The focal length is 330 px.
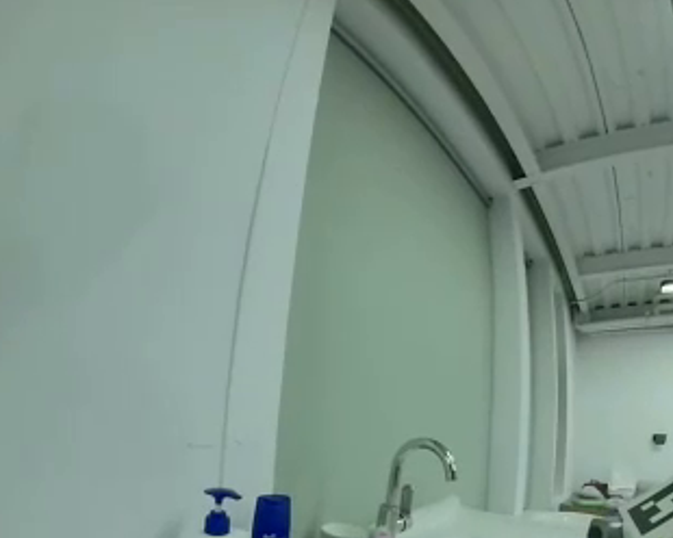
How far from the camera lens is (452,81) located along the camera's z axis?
5.496ft

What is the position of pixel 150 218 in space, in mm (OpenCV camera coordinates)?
(-253, -82, 436)

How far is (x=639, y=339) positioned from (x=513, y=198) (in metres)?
3.14

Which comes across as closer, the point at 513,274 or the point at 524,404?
the point at 524,404

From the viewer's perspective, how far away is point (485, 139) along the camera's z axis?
6.127 ft

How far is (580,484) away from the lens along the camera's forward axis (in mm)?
2883

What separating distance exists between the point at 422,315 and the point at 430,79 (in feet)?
3.73

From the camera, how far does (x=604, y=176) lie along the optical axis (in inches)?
86.70

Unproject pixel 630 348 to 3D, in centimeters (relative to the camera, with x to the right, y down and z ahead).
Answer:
(378.3, 72.8, 332.5)

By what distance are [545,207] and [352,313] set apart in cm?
221.6

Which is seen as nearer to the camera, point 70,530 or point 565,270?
point 70,530

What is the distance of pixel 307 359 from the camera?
0.74 meters

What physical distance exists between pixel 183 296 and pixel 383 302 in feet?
2.31

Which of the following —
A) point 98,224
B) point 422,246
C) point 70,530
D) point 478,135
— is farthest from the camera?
point 478,135

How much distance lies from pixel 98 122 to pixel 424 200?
4.185 ft

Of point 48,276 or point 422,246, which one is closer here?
point 48,276

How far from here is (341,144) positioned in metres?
1.11

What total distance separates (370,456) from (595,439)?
4.14m

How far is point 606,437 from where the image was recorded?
2.99 meters

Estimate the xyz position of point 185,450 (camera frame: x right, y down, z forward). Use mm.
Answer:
(-203, 226, 360)

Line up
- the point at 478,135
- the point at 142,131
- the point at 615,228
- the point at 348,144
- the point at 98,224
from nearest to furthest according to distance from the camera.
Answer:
the point at 98,224, the point at 142,131, the point at 348,144, the point at 478,135, the point at 615,228

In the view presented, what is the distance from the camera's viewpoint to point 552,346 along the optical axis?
2397 millimetres

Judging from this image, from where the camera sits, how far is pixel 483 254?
195.4 centimetres
